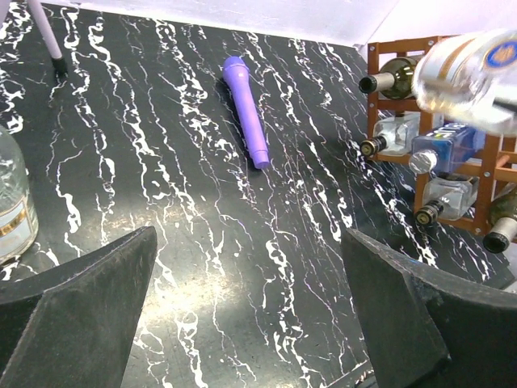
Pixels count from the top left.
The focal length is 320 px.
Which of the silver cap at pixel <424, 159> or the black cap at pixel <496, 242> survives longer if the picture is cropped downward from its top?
the black cap
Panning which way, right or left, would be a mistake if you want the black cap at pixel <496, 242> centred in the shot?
left
